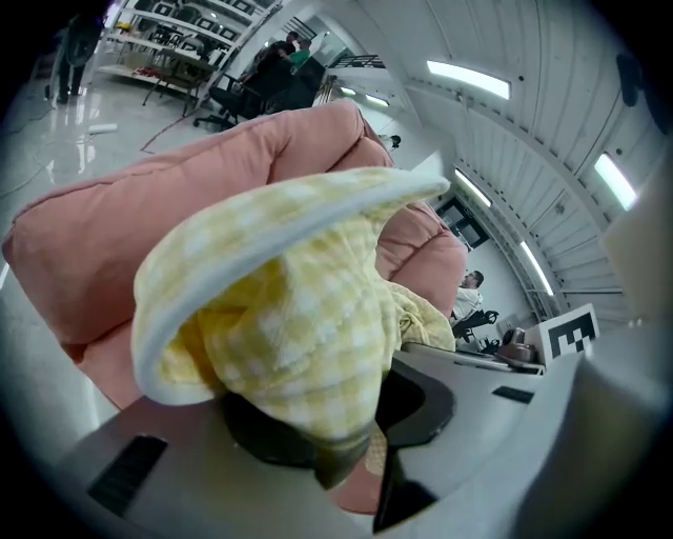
* **pixel (339, 166)-to-pixel (478, 257) depth gap:** 2945 mm
* **nearer to lens (pixel (402, 225) / pixel (343, 138)):** Pixel (343, 138)
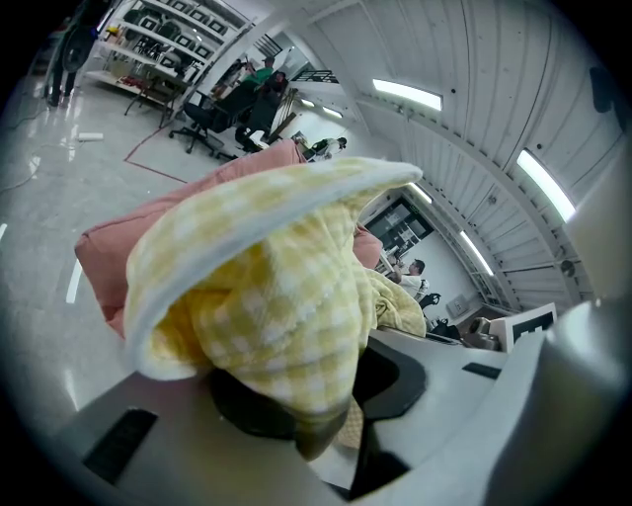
* **pixel (218, 177)-to-pixel (439, 256) depth gap:** 3301 mm
* **nearer to lens (pixel (303, 118) / pixel (266, 152)):** Pixel (266, 152)
